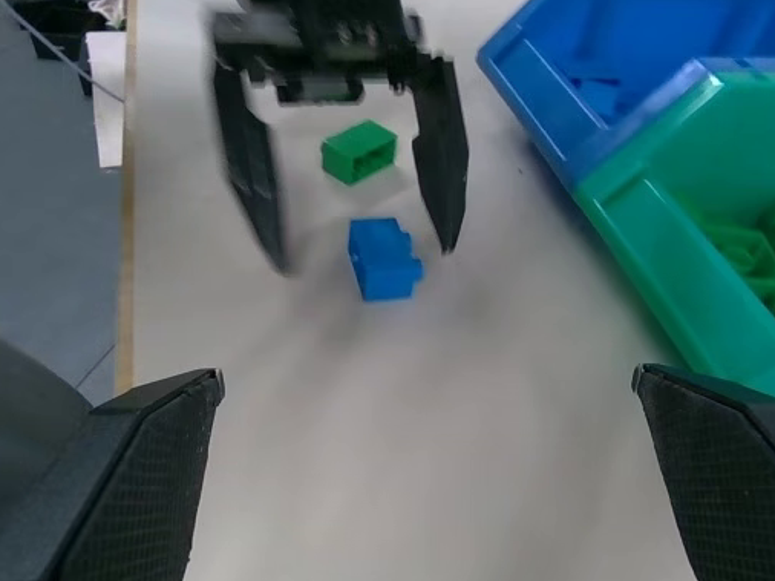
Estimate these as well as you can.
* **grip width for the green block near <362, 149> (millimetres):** 24
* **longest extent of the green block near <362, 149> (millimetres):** 37
